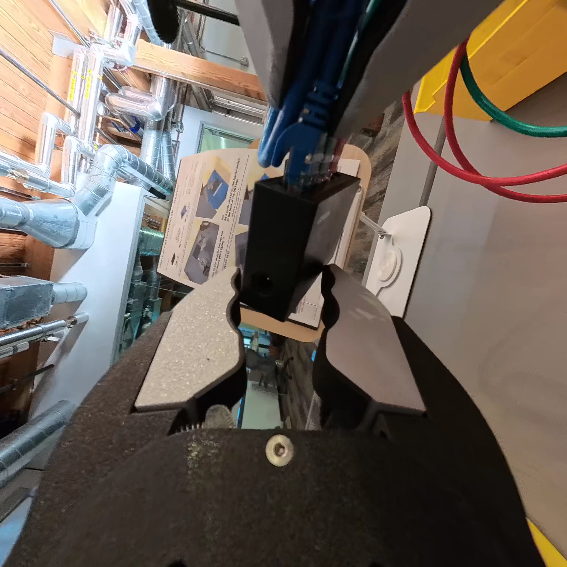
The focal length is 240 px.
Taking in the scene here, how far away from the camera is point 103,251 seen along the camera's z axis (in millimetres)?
2576

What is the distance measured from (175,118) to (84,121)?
5.395 feet

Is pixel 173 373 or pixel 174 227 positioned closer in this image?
pixel 173 373

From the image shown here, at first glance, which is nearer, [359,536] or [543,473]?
[359,536]

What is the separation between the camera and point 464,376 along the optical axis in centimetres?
27.9

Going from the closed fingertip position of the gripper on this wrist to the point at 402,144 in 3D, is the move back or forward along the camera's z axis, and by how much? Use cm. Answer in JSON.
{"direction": "forward", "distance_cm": 42.0}

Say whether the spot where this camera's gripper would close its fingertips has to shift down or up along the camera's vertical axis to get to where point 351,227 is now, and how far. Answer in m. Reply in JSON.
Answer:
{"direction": "up", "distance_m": 0.081}

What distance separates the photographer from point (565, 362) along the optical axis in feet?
0.641

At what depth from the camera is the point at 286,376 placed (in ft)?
15.241

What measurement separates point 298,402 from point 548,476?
380.9cm

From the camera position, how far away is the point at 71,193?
7.157ft

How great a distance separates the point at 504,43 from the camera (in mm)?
223

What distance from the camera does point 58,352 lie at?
8.618 feet

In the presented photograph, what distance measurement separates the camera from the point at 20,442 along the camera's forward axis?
2.113 metres

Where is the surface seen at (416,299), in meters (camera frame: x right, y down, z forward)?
(0.218, 0.026, 0.391)

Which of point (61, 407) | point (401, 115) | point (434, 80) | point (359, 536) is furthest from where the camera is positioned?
point (61, 407)

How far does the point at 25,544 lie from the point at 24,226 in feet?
9.135

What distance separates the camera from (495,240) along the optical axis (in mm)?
280

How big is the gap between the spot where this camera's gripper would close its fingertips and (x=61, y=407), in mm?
3656

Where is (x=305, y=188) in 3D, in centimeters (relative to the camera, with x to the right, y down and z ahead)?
(0.8, -3.4, 8.6)

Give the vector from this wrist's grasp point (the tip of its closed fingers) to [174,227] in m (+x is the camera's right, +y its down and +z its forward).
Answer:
(-0.252, -0.122, 0.409)

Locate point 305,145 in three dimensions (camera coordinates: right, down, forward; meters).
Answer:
(0.007, -0.044, 0.075)

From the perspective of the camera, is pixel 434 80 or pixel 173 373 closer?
pixel 173 373

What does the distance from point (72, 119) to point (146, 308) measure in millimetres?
2779

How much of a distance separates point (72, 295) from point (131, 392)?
3.149 meters

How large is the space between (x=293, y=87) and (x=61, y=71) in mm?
3870

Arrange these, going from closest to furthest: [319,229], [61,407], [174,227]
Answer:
[319,229] → [174,227] → [61,407]
